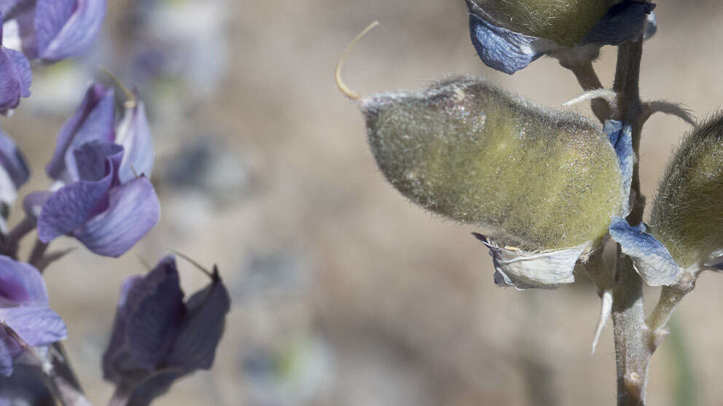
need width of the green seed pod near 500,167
around 0.3 in
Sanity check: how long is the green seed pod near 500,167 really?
around 0.7 in
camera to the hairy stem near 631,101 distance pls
around 4.8 in
